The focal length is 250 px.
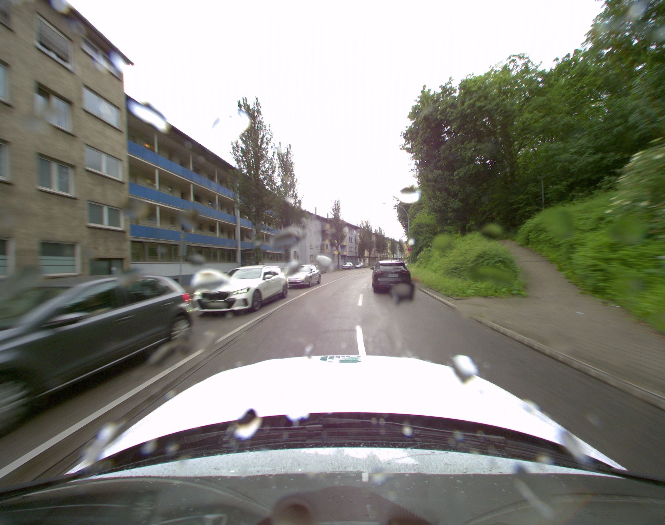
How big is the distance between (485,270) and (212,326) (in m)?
10.3

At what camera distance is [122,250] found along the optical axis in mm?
13503

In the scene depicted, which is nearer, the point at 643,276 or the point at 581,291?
the point at 643,276

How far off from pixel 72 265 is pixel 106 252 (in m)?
1.58

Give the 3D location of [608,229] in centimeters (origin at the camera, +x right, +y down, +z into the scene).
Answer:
(955, -109, 876)

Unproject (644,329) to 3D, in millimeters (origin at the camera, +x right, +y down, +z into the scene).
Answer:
(5725, 1255, 4640)

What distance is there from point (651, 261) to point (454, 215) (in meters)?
16.4

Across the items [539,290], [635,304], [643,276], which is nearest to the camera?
[635,304]

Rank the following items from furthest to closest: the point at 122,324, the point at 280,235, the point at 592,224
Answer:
1. the point at 280,235
2. the point at 592,224
3. the point at 122,324

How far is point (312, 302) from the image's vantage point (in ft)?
31.9

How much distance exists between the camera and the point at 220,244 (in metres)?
24.8

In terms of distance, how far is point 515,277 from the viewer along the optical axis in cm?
989

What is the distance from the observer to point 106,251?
1267 centimetres

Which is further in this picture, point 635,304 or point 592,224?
point 592,224

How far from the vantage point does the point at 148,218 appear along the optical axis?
18532 mm

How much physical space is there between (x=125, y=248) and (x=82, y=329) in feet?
45.3

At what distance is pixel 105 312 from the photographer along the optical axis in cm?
347

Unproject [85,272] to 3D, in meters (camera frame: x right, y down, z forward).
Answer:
(-11.76, 0.52, 11.64)

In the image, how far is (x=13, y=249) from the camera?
30.1ft

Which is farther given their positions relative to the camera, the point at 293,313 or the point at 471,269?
the point at 471,269

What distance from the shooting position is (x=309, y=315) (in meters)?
7.31

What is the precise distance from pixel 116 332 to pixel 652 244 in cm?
1182

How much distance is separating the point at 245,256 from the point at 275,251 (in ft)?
31.1
